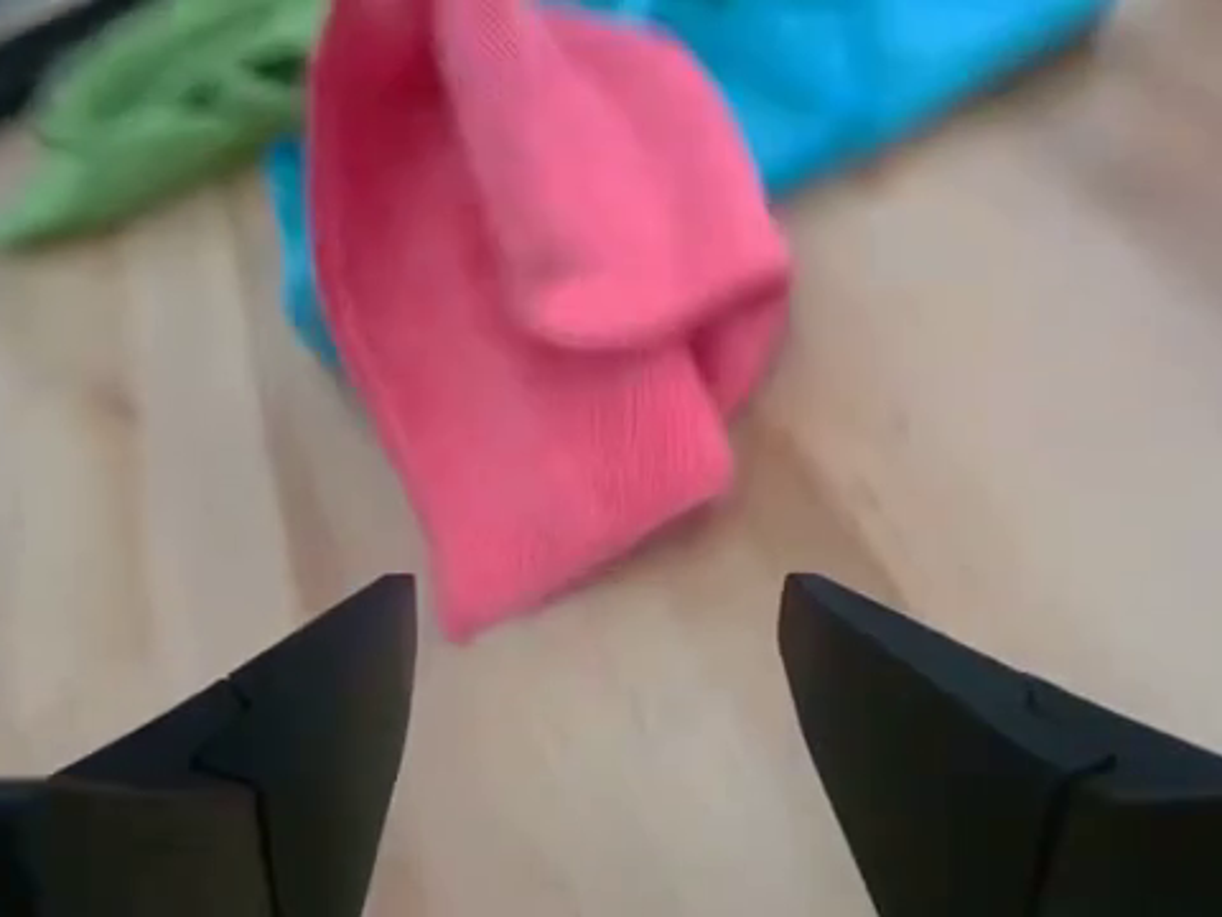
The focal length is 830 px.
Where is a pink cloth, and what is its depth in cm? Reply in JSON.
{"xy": [540, 281], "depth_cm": 20.6}
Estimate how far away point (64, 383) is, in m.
0.32
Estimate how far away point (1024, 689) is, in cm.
7.3
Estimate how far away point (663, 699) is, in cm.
19.5
